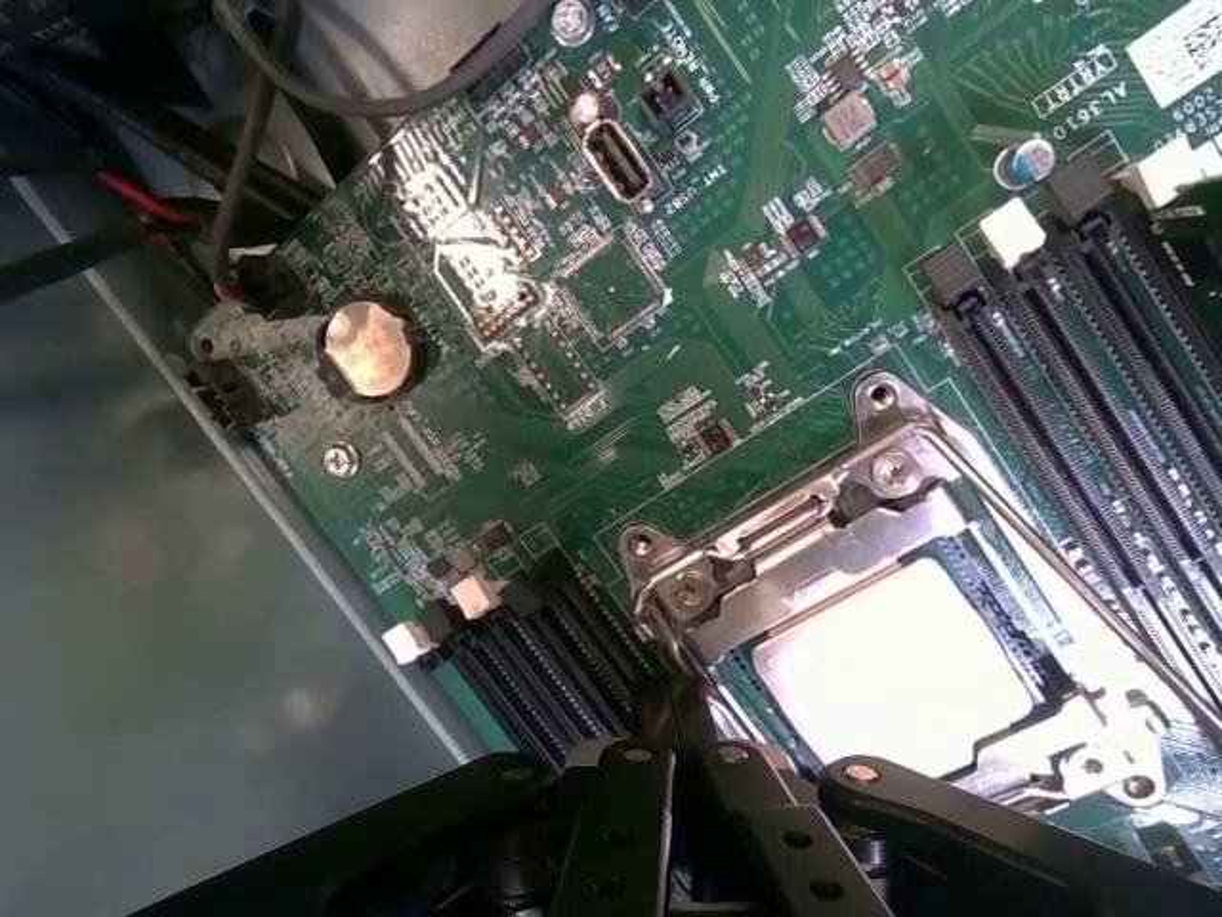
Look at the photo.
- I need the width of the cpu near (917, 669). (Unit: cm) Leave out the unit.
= 4.3
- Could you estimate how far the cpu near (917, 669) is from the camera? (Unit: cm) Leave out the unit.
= 14.7
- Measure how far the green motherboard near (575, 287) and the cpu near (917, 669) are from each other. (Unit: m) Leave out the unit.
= 0.101
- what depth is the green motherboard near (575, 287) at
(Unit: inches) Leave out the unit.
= 5.9
